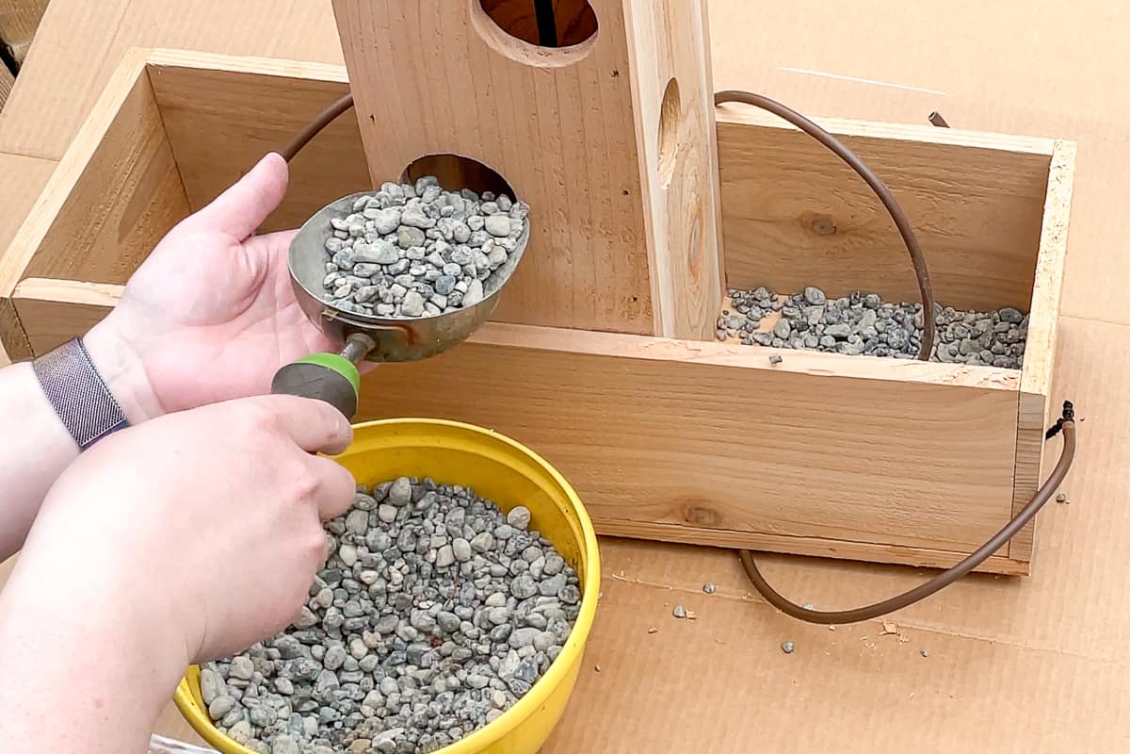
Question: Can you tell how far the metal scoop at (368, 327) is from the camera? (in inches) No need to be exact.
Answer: Looks like 33 in.

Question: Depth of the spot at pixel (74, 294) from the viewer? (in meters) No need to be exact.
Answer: The depth is 0.92 m.

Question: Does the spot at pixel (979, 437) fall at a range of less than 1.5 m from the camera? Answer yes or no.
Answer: yes

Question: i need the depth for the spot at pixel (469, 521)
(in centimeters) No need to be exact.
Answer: 91 cm, roughly.

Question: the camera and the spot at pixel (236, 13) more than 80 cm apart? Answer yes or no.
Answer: yes

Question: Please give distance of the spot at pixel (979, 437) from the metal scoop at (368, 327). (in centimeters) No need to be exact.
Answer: Best guess: 25 cm.

